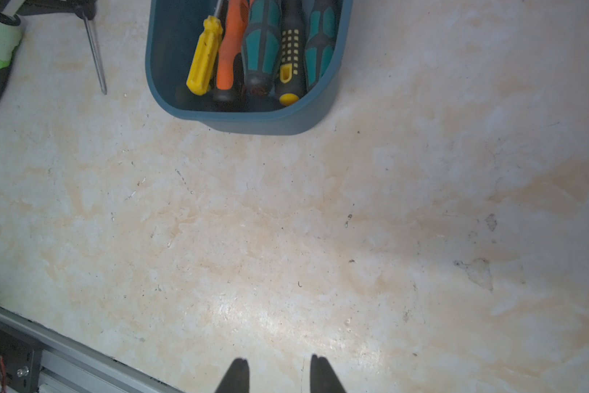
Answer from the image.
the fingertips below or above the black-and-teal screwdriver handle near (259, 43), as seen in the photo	below
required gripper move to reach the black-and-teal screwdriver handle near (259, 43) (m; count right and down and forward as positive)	[-0.017, -0.118, +0.155]
